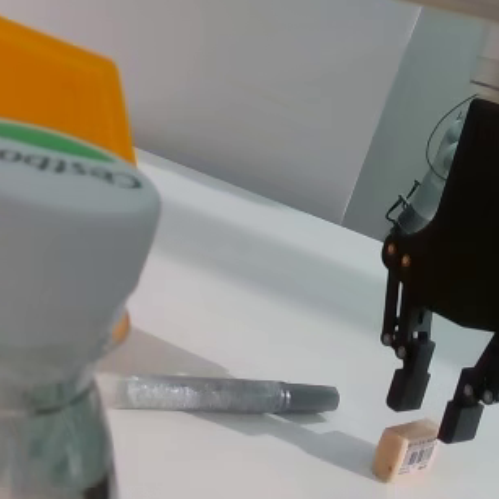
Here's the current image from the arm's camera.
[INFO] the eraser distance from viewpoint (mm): 435
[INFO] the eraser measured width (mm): 32
